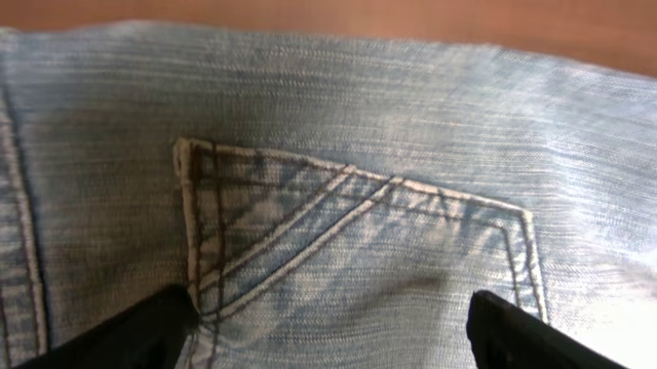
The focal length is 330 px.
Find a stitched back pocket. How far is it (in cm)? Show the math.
Position in the image: (345, 254)
Endpoints: (189, 253), (536, 253)
Span in the image = 536 - 189 = 347 px
Physical span: about 11.9 cm
Distance from the camera = focal length * physical span / span in the image = 330 * 11.9 / 347 = 11.3 cm
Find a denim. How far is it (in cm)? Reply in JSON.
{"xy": [429, 170], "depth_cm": 11.1}
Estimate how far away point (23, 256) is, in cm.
9.2
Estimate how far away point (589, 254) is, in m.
0.125
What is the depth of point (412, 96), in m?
0.108
